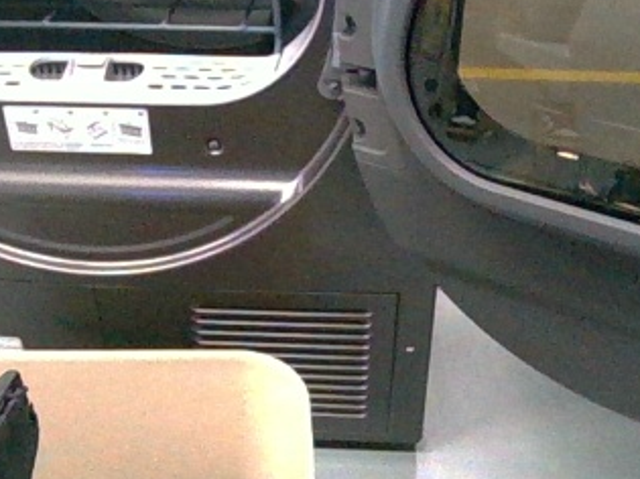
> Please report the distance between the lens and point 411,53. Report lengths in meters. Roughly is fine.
0.45 meters
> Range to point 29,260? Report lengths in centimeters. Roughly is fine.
67 centimeters
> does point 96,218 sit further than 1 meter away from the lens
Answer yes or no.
no
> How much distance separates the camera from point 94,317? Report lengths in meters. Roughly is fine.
0.71 meters
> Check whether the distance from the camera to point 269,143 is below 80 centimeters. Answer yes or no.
yes
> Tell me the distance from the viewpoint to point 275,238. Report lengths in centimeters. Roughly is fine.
65 centimeters
